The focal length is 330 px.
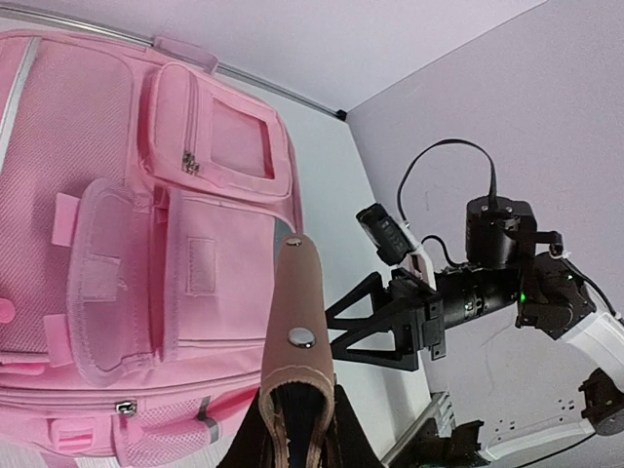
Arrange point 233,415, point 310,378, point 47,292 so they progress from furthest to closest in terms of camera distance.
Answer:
1. point 233,415
2. point 47,292
3. point 310,378

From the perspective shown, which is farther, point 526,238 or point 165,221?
point 526,238

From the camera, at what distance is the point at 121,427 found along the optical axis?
0.587ft

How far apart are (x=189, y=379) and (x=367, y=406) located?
375 millimetres

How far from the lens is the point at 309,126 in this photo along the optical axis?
0.66 m

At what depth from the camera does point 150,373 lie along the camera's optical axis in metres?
0.19

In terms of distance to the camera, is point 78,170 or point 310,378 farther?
point 78,170

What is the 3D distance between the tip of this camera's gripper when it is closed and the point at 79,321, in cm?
13.5

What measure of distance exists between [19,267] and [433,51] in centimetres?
80.6

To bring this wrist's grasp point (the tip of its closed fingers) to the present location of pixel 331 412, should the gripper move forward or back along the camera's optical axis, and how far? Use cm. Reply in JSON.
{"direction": "back", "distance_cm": 2.6}

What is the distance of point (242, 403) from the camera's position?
0.868ft

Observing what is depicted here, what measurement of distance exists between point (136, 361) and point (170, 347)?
24 mm

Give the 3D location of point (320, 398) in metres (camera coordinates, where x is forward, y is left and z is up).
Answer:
(0.072, -0.004, -0.040)

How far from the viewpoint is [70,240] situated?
0.17m

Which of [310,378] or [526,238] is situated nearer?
[310,378]

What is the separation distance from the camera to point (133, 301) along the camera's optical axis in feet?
0.61

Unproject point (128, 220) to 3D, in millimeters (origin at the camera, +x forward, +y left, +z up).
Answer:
(192, 112, 5)

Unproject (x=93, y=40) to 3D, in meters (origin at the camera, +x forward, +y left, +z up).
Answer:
(0.196, 0.166, 0.147)

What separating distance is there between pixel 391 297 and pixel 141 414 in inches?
9.31

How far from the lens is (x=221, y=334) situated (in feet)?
0.76

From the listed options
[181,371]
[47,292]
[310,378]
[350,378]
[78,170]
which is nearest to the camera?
[310,378]

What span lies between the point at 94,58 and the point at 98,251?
5.70 inches

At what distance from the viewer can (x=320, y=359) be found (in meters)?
0.08

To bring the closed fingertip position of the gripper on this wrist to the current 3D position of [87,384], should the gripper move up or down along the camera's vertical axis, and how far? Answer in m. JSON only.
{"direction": "down", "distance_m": 0.045}

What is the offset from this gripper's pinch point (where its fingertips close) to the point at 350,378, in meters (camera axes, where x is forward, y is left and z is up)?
(0.388, -0.073, -0.185)

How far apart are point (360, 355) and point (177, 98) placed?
264 millimetres

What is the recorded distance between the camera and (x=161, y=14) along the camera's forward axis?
391 millimetres
